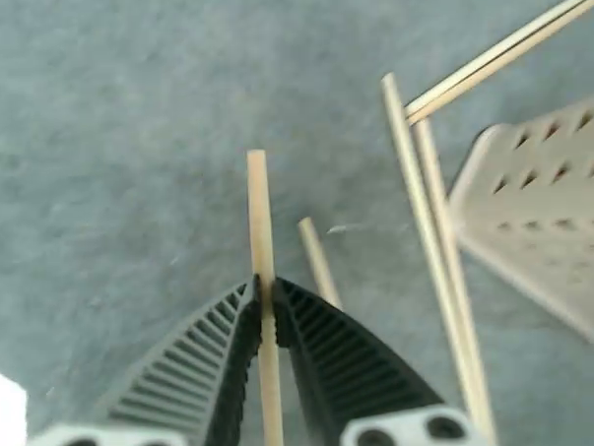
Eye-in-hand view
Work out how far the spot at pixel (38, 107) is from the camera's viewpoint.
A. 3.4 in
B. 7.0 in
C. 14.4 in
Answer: B.
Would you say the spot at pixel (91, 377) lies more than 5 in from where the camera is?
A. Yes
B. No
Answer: A.
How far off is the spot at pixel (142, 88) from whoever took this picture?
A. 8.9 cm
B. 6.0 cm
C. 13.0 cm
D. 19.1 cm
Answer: D.
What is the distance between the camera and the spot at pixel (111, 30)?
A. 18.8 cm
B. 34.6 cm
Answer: A.
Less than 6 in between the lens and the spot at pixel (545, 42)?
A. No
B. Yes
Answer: A.
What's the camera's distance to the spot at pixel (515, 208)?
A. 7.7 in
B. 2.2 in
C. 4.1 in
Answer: A.
